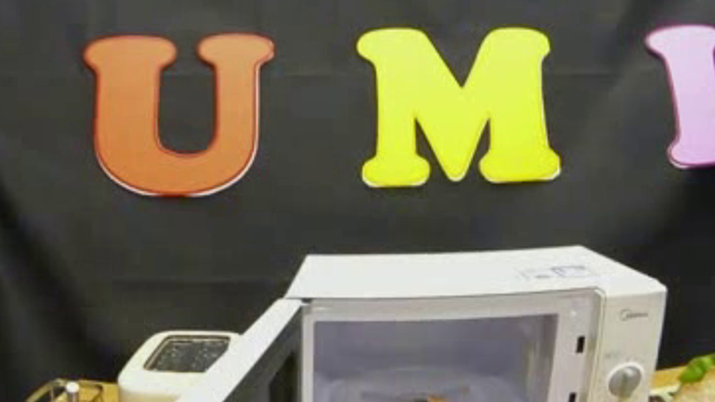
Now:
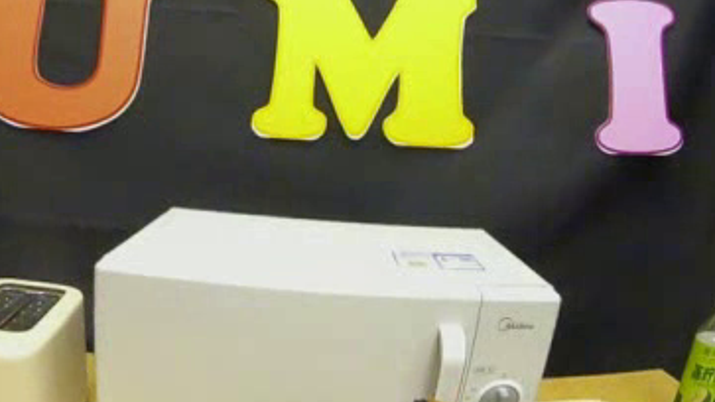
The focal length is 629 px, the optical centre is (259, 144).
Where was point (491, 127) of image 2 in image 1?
[575, 156]
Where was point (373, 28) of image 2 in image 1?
[461, 77]
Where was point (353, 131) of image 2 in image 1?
[454, 173]
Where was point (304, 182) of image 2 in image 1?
[417, 223]
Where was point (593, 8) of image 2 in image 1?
[651, 38]
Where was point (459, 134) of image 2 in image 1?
[548, 167]
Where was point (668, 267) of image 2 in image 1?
out of view
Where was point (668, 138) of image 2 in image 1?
out of view
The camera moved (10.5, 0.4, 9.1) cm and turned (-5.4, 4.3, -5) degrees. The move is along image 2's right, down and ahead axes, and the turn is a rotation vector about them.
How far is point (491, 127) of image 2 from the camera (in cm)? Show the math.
Match in image 1: (575, 156)
Lens distortion: too large to triangulate
Depth by eye ≈ 89.8 cm
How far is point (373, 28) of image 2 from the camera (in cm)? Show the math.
Match in image 1: (461, 77)
Lens distortion: too large to triangulate
Depth by eye ≈ 90.6 cm
